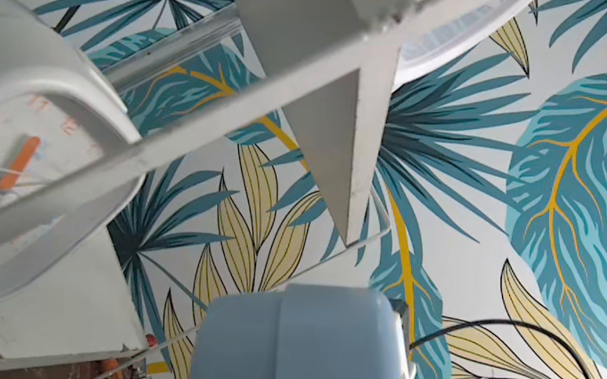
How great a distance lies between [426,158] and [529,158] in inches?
6.17

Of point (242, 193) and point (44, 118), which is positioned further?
point (242, 193)

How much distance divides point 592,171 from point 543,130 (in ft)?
0.30

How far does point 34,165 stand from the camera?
0.573 feet

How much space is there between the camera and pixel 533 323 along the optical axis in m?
0.78

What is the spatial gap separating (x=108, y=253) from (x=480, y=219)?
1.975ft

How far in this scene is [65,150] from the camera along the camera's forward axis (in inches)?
7.08

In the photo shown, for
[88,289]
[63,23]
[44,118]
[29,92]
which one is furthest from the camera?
[63,23]

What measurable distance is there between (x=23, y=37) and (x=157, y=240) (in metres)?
0.74

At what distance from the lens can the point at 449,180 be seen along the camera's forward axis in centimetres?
83.6

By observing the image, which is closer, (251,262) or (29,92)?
(29,92)

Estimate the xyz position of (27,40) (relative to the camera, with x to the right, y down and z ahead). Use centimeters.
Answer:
(-7.7, -3.8, 14.5)

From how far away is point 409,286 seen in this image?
80.9 cm

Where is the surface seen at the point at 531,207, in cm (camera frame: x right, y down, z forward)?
(34.7, 2.8, 81.5)

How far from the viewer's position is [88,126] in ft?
0.58

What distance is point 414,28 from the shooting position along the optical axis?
111mm

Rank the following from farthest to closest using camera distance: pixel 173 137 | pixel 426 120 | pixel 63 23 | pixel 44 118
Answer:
pixel 426 120 → pixel 63 23 → pixel 44 118 → pixel 173 137

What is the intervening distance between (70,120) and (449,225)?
2.362ft

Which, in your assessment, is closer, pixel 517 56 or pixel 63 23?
pixel 63 23

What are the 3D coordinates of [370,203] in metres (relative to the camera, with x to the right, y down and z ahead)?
(0.106, 0.023, 0.841)

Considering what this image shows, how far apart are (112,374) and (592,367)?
2.194 ft

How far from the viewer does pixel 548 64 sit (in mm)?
866

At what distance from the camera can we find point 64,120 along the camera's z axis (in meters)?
0.17
